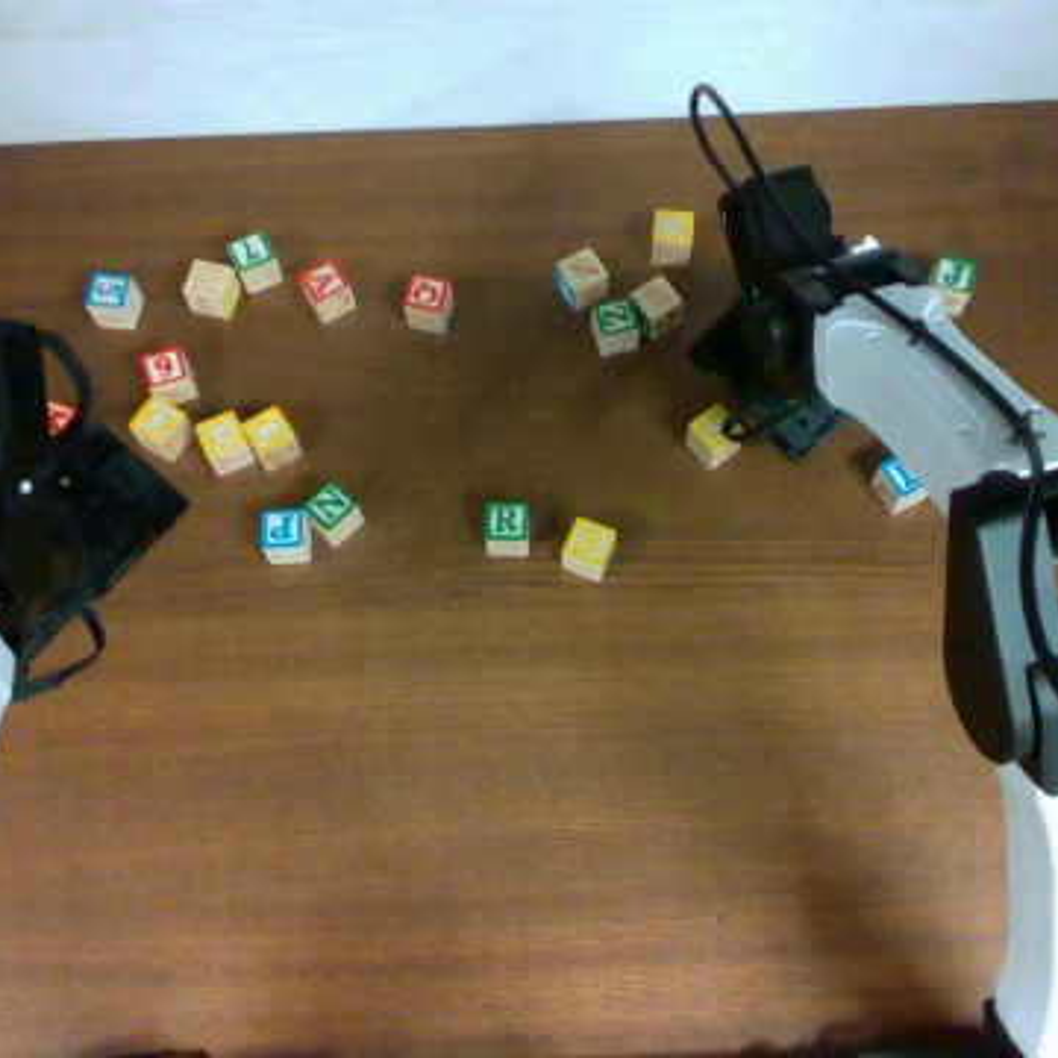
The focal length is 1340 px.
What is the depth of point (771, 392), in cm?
85.5
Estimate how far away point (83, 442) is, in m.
0.694
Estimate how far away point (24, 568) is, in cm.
51.2
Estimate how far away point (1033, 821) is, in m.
0.601
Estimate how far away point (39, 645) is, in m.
0.660
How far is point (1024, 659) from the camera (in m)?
0.546
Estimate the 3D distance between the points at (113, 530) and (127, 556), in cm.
1.5
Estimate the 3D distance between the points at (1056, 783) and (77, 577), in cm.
44.9
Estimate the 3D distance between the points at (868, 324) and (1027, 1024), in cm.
35.9
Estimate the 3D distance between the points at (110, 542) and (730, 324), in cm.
43.7
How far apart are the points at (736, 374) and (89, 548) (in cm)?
44.0
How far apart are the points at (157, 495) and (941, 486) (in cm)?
39.0
